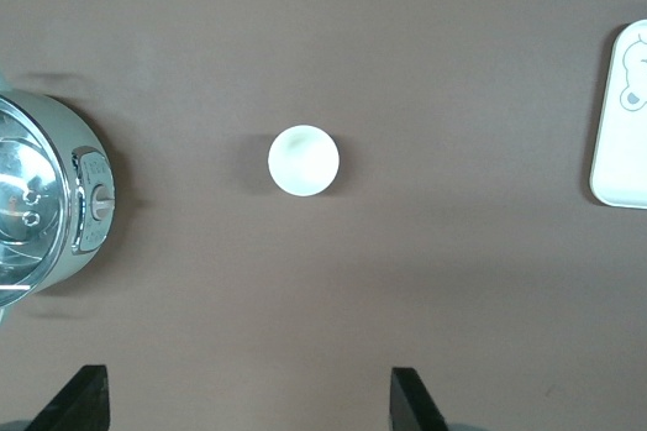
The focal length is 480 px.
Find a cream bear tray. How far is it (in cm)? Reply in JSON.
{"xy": [630, 173], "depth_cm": 58.2}
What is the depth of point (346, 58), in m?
0.590
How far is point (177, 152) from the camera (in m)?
0.616
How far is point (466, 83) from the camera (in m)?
0.586
